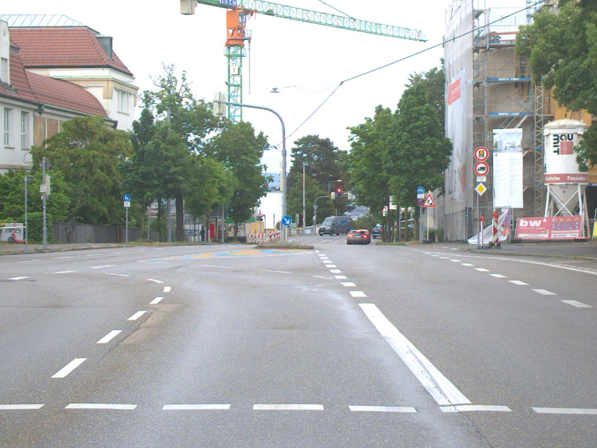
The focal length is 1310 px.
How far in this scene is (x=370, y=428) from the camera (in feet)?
29.6

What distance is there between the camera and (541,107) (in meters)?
76.0

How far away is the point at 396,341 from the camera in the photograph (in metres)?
14.9

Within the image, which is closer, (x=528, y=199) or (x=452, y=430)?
(x=452, y=430)

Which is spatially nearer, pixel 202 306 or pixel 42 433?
pixel 42 433

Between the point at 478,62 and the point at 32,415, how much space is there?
69738 millimetres

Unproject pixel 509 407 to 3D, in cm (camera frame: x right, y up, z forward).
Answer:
(161, -139, 1002)

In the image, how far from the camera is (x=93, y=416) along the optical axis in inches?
370

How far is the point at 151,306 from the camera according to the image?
1992cm

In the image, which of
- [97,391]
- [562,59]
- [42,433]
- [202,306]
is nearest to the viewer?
[42,433]

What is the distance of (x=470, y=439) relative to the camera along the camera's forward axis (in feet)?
28.9

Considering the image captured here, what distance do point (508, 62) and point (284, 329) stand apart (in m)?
63.2

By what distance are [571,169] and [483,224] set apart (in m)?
7.01

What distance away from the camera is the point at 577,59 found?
171ft

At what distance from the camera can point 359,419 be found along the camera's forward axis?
941 centimetres

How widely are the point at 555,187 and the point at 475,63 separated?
9.29 metres

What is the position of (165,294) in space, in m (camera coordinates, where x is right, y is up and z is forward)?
(-2.28, -1.20, 22.52)

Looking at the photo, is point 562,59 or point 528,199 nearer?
point 562,59

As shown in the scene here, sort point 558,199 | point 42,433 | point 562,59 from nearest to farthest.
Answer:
point 42,433
point 562,59
point 558,199

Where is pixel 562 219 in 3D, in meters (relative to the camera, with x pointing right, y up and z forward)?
(14.21, 0.21, 70.44)

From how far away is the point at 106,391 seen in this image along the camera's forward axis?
10.7 m

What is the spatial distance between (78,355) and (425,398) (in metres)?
4.33

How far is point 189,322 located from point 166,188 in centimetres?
6126
